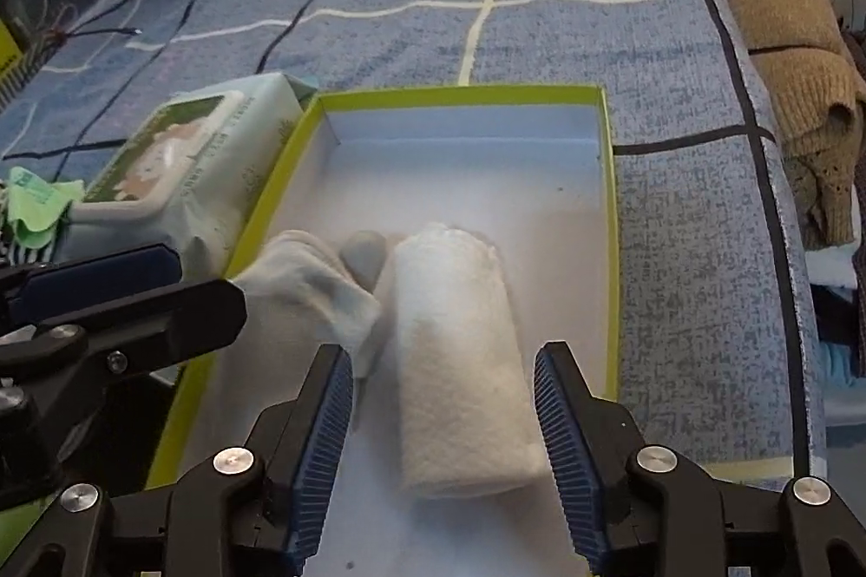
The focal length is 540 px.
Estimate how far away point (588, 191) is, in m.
0.244
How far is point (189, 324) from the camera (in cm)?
11.9
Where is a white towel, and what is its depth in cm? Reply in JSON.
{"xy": [472, 435], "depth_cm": 15.9}
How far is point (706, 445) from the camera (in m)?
0.158
